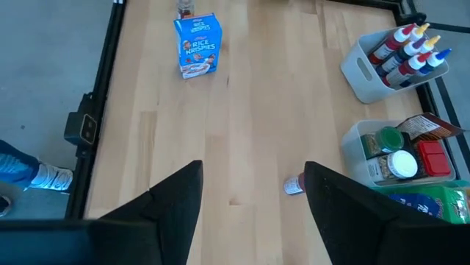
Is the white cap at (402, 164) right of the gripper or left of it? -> Right.
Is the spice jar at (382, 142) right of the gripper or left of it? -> Right.
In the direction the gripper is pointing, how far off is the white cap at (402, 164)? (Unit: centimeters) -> 25.0 cm.
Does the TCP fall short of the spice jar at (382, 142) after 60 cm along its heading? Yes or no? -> No.
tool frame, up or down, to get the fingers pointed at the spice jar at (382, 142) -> Down.
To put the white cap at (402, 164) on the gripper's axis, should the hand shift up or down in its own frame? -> Down.
